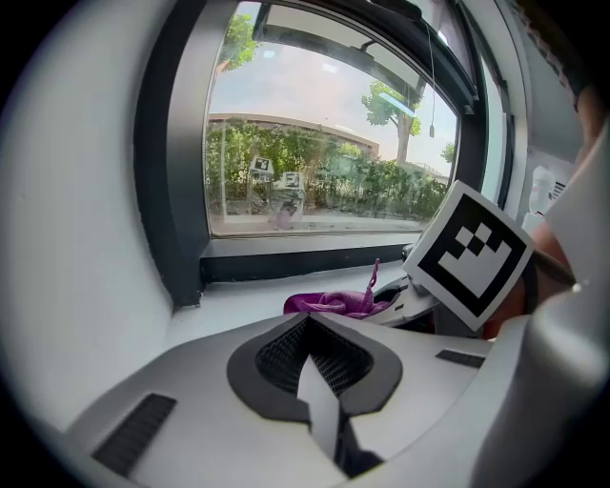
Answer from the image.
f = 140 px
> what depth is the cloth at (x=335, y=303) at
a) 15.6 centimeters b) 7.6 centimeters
a
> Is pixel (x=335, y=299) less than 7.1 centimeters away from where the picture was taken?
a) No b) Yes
a
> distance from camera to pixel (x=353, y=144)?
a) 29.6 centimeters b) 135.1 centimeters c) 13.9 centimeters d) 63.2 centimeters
a
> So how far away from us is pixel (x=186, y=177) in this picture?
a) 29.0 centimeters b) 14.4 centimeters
b
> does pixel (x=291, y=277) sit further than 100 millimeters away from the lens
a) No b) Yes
b
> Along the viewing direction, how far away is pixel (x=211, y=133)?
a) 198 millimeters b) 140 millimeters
a
